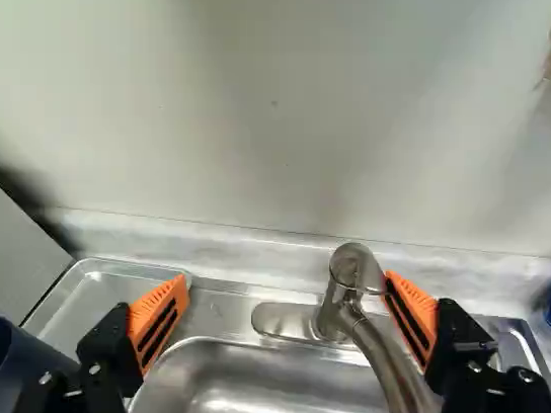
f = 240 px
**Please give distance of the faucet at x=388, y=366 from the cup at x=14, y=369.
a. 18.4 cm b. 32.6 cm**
b

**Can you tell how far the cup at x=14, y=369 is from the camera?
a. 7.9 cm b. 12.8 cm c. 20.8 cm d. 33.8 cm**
c

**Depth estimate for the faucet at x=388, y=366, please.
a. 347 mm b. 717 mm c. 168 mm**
c

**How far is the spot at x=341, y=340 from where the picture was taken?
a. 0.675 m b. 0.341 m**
b

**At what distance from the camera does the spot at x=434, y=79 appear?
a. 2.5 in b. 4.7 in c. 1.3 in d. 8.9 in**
d

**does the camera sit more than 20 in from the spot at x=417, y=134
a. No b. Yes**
a

